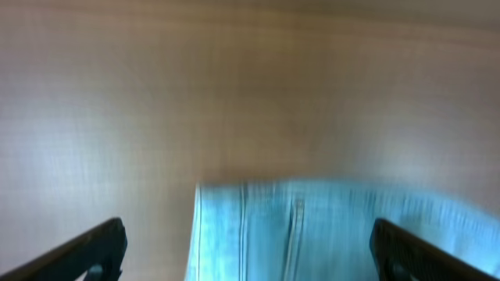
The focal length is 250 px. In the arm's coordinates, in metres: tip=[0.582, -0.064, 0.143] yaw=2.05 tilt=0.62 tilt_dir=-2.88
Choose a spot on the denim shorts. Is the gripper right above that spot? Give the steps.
Denim shorts: pixel (283, 229)
Where the gripper would land: (224, 199)
Offset right in the picture ≈ 0.058 m
Offset up in the picture ≈ -0.029 m
Picture right, in the arm's axes = (cos(yaw), sin(yaw)) = (cos(2.05), sin(2.05)) = (-0.461, 0.887)
Picture up, in the arm's axes = (-sin(yaw), cos(yaw)) = (-0.887, -0.461)
Move = offset right × picture right + offset up × picture up = 0.058 × (-0.461, 0.887) + (-0.029) × (-0.887, -0.461) = (-0.001, 0.065) m
New position = tip + move = (0.582, -0.064) + (-0.001, 0.065) = (0.581, 0.001) m
Distance to move = √((-0.001)² + 0.065²) = 0.065 m
Lined up (within 0.02 m)? 0.065 ≥ 0.02, so no
